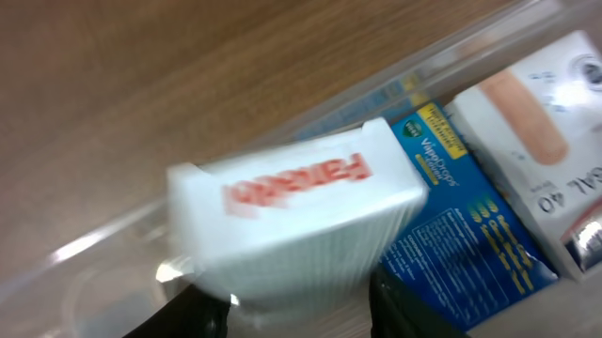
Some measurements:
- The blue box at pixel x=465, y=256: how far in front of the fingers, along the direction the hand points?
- Around 0.047m forward.
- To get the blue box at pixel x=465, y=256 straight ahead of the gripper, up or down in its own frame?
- You'd move down.
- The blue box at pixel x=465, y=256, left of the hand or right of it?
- Right, judging by the image.
